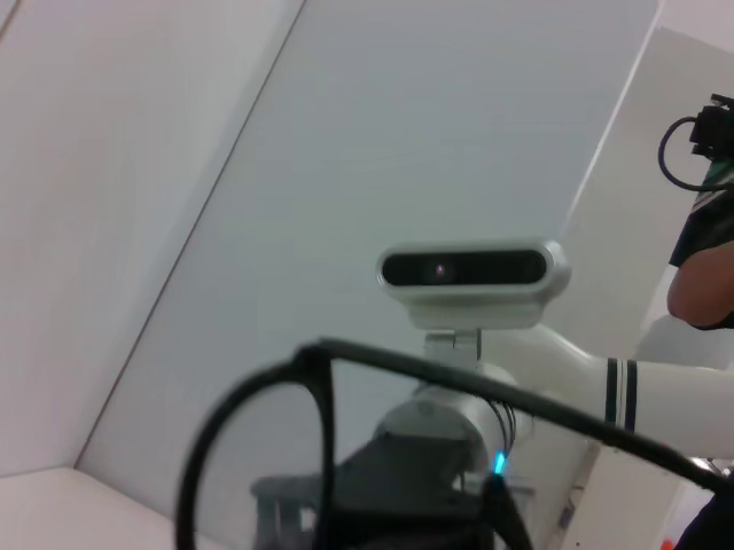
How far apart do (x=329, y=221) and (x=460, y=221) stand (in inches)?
5.71

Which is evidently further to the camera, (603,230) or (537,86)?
(603,230)

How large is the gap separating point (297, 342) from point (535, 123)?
13.78 inches

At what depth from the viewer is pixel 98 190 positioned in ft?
2.041

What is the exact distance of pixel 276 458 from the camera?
749mm

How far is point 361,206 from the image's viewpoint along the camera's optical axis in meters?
0.776

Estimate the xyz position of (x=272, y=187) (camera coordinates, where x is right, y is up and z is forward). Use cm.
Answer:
(-10.0, 10.4, 79.9)

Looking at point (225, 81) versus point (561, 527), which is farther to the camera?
point (561, 527)

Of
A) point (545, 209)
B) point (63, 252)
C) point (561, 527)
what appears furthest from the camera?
point (561, 527)

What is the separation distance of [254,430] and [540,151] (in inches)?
16.89

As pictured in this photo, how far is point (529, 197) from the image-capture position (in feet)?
2.441

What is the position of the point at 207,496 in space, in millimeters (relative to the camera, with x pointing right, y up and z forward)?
(-163, -234, 750)

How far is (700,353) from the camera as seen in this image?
2148 mm

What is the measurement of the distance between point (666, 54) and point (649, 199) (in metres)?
0.408

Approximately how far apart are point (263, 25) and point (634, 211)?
1.398m

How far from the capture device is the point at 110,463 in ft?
2.559

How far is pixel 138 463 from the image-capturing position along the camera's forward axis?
2.548ft

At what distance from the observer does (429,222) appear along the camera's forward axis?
759mm

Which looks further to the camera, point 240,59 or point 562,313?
point 562,313

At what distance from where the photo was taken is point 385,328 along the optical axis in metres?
0.755

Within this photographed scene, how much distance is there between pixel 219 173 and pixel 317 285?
7.04 inches

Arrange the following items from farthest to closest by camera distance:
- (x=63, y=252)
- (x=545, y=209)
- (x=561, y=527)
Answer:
(x=561, y=527)
(x=545, y=209)
(x=63, y=252)

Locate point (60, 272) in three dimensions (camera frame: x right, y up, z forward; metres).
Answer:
(-0.260, 0.005, 0.612)
